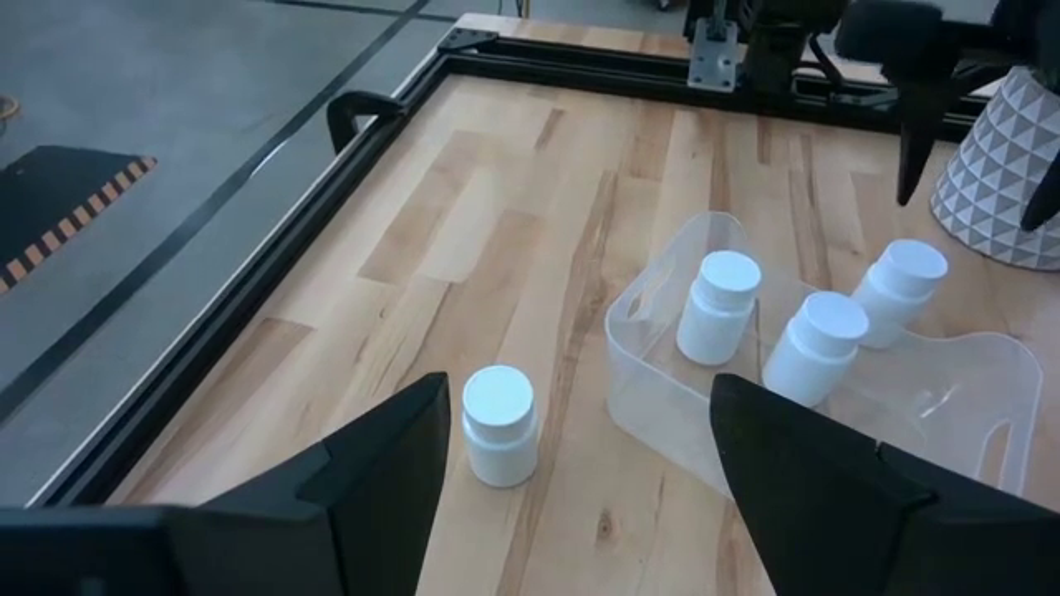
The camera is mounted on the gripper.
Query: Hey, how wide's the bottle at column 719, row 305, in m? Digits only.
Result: 0.039
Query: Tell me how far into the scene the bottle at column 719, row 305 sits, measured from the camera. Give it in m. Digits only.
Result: 0.334
